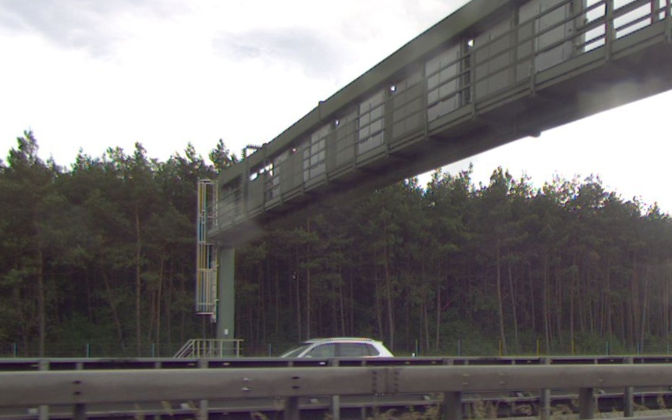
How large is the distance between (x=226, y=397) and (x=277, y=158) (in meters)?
20.1

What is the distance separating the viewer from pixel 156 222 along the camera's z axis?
46463 millimetres

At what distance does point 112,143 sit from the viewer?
160ft

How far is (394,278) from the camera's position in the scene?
169 feet

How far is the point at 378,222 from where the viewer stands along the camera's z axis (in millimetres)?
52644

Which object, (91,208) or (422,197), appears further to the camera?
(422,197)

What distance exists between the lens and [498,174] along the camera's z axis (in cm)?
5784

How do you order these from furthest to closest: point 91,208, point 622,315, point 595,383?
point 622,315
point 91,208
point 595,383

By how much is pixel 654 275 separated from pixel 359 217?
26319 mm

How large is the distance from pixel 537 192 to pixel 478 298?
989cm

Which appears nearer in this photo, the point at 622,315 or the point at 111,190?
the point at 111,190

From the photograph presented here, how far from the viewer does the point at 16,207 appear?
45657mm

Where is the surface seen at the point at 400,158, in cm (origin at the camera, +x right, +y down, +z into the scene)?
(161, -120, 1911)

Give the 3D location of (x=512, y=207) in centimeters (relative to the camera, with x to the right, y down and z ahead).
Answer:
(1369, -23, 5892)

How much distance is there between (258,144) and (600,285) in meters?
38.2

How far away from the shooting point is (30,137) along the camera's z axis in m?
46.5

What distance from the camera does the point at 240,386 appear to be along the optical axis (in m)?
4.86

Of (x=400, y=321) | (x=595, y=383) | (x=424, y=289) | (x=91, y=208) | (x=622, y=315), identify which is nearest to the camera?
(x=595, y=383)

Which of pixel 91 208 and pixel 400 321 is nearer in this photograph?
pixel 91 208

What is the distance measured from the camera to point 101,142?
4902cm

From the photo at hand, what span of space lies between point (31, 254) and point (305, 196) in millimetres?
24965

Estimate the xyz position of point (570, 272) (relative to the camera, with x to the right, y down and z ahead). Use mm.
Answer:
(18590, 4606, 59552)

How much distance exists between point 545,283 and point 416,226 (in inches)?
541
